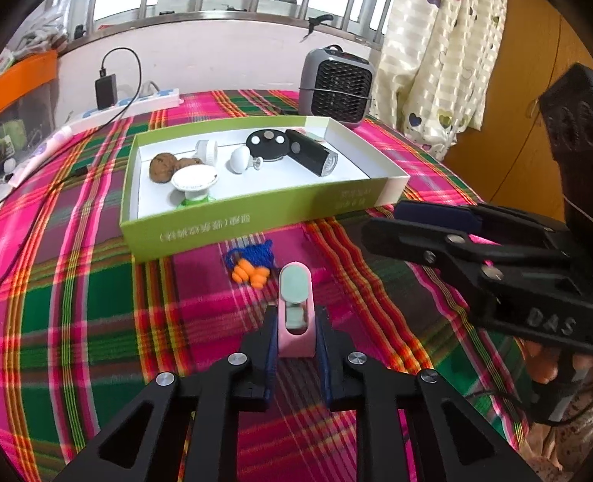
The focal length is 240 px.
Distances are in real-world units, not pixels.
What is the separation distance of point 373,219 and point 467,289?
2.27 inches

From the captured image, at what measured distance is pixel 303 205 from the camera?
0.167m

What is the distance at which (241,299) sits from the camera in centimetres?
13.1

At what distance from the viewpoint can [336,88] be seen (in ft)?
0.988

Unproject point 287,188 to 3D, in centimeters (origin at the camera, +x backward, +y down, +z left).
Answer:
(-14.9, -3.4, 0.6)

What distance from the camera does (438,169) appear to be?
35.2cm

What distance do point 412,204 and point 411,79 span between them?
750 millimetres

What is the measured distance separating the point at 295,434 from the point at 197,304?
88 mm

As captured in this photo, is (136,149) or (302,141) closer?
(136,149)

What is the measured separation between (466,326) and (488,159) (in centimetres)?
99.5

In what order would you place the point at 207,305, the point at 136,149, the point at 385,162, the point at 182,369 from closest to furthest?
the point at 182,369 → the point at 207,305 → the point at 136,149 → the point at 385,162

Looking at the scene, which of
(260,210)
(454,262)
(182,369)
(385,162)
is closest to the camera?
(454,262)

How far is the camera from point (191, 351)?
0.342 feet

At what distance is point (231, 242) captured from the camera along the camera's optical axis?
157 mm

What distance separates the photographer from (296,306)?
4.38 inches

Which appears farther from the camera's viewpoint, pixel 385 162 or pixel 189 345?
pixel 385 162

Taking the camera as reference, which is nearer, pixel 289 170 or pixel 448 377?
pixel 448 377

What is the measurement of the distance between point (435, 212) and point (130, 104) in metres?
0.481

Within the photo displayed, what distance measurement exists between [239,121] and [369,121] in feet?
1.133

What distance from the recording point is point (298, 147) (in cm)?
23.8

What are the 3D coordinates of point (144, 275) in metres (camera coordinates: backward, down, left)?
(-0.127, 0.021, 0.096)

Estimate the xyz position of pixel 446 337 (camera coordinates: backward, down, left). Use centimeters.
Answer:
(-13.4, 6.7, -10.6)

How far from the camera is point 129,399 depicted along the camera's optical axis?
76mm
